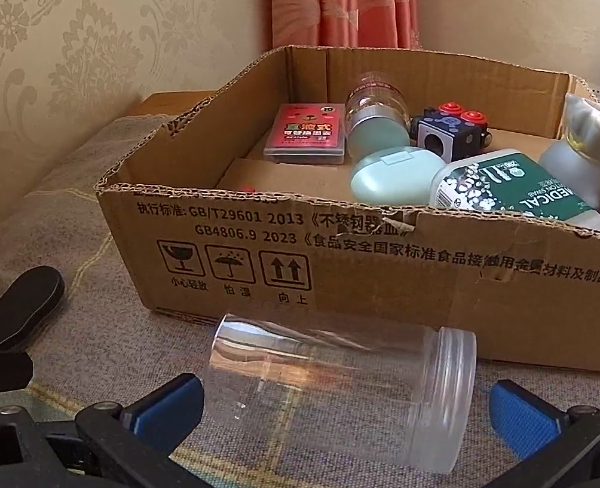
What's the z-distance of point column 79, row 163 from the camera (inches)? Format: JSON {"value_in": 14.7}
Tell me if point column 317, row 483 is beyond 3 in from the camera. Format: JSON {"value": true}
What's the camera depth reading for point column 594, row 427 (inches)? Format: JSON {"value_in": 2.7}
How far away does point column 222, row 231 sit from the point where this was shot (inches)? Format: JSON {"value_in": 6.9}
Not the pixel distance, the real one: how far is point column 594, row 427 from point column 575, row 369 (inches)? Format: JSON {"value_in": 5.1}
